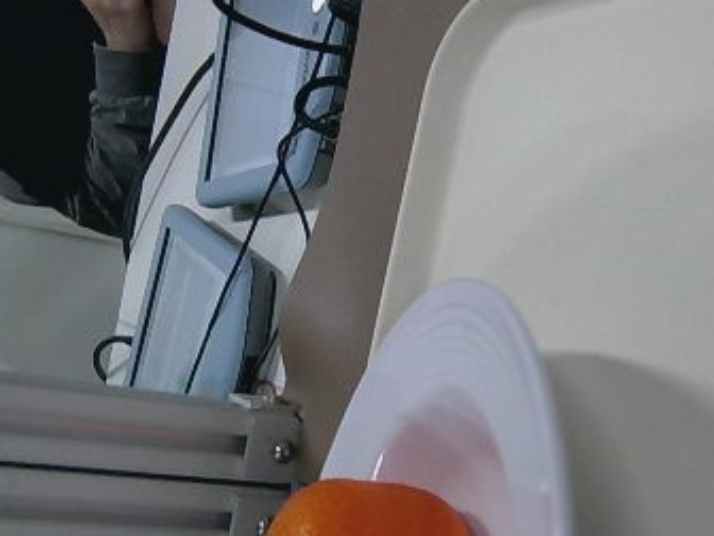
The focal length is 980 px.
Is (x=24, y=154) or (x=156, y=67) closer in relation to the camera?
(x=156, y=67)

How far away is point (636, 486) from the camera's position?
245mm

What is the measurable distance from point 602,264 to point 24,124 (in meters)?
1.215

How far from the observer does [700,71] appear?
254 mm

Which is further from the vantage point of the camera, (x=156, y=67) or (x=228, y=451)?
(x=156, y=67)

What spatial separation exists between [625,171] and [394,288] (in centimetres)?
10.7

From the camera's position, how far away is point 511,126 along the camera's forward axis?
0.324 metres

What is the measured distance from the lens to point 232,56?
842 millimetres

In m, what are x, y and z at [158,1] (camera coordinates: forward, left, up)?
(1.241, 0.244, 0.327)

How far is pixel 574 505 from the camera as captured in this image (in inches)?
10.35

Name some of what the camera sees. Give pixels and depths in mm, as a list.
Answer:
- person [30,11]: 1346 mm

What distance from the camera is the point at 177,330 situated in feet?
2.700

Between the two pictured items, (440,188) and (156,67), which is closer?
(440,188)

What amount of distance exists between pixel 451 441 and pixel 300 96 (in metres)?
0.300

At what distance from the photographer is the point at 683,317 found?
243 mm

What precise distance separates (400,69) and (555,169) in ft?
0.403

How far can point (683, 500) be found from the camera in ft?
0.758

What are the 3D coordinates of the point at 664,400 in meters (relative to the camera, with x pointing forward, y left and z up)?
(0.243, -0.077, -0.033)
